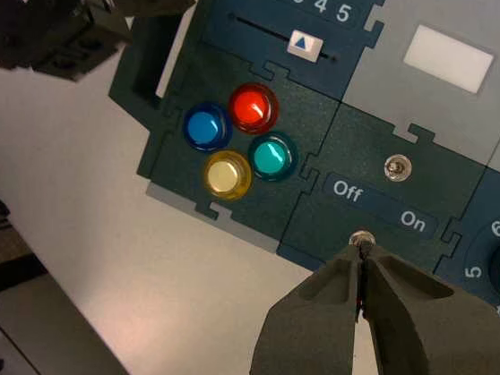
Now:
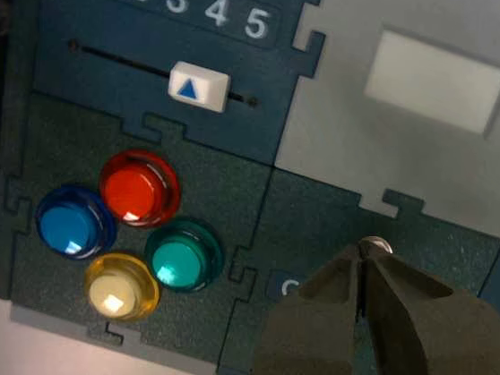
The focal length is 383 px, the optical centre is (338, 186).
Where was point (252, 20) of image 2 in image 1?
[341, 10]
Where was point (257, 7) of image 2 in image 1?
[345, 3]
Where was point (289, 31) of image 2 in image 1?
[363, 19]
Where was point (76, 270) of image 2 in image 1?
[200, 159]
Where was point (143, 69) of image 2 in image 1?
[270, 33]
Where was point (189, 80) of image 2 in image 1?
[302, 37]
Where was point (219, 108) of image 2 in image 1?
[314, 60]
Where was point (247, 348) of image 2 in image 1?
[303, 230]
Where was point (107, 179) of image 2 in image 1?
[234, 99]
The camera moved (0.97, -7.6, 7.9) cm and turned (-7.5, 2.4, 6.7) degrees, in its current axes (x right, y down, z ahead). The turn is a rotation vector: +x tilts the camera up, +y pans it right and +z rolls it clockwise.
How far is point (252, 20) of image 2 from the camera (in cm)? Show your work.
Same point in image 1: (341, 10)
Lens distortion: small
Corrected for the turn = (341, 10) rotated by (7.5, -2.4, -6.7) degrees = (299, -53)
Parallax in y = -53 - 20 = -73 px
Pixels from centre = -53 - 186 = -239 px
Depth = (focal length × move down - pixels from centre × move ahead) / parallax = (383 × (-7.6) - (-239) × 7.9) / (-73) = (-2910.8 - (-1888.1)) / (-73) = -1022.7 / (-73) = 14.0 cm
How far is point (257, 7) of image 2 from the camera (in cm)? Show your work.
Same point in image 1: (345, 3)
Lens distortion: small
Corrected for the turn = (345, 3) rotated by (7.5, -2.4, -6.7) degrees = (303, -62)
Parallax in y = -62 - 7 = -69 px
Pixels from centre = -62 - 186 = -248 px
Depth = (focal length × move down - pixels from centre × move ahead) / parallax = (383 × (-7.6) - (-248) × 7.9) / (-69) = (-2910.8 - (-1959.2)) / (-69) = -951.6 / (-69) = 13.8 cm
